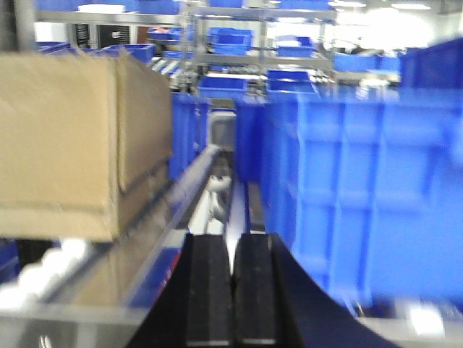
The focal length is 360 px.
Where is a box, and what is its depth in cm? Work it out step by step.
Location: (85, 121)
Edge pixels: (85, 56), (85, 238)
Size in pixels = 238 - 56 = 182 px
Real size ~ 19.9 cm
Distance = focal length * real size / size in pixels = 360 * 19.9 / 182 = 39.4 cm
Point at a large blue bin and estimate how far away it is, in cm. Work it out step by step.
Location: (365, 204)
Edge pixels: (362, 100), (362, 300)
Size in pixels = 300 - 100 = 200 px
Real size ~ 16.4 cm
Distance = focal length * real size / size in pixels = 360 * 16.4 / 200 = 29.5 cm
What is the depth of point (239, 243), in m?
0.107
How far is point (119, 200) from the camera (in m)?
0.413
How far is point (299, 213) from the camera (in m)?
0.291
